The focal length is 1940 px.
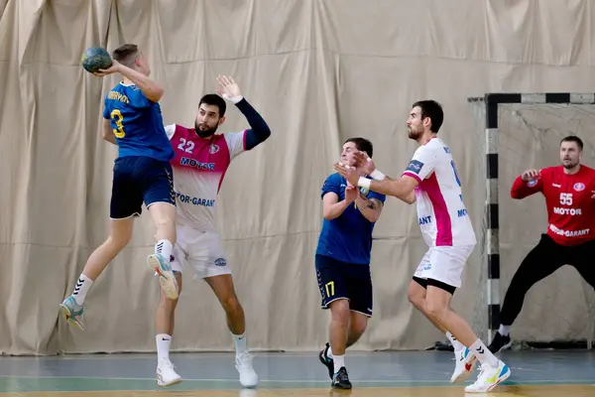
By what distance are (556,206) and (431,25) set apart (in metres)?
4.34

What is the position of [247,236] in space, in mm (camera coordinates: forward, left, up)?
(23125, 596, -454)

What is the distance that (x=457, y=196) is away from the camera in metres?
14.8

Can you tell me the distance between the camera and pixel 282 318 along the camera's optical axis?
23031 millimetres

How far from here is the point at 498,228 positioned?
21.7m

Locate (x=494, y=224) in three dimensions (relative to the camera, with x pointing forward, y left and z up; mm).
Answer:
(21609, -2188, -292)

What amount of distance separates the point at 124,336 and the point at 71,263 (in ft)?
3.48

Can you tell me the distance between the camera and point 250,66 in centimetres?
2342

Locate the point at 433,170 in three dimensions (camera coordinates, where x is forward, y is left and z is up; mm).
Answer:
(14687, -1030, 214)

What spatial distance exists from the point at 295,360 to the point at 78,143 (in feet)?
13.7

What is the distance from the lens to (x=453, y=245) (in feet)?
48.0

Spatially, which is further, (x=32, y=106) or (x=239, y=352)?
(x=32, y=106)

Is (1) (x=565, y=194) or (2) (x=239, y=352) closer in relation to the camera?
(2) (x=239, y=352)

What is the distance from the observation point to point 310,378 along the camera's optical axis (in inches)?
663

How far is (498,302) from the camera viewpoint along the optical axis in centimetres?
2128

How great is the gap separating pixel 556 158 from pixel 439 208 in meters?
9.56

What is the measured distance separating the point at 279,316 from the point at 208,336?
869mm

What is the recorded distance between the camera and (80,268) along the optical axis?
887 inches

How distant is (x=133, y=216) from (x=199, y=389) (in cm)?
142

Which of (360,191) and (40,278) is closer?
(360,191)

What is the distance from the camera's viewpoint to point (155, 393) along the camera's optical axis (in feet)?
46.9
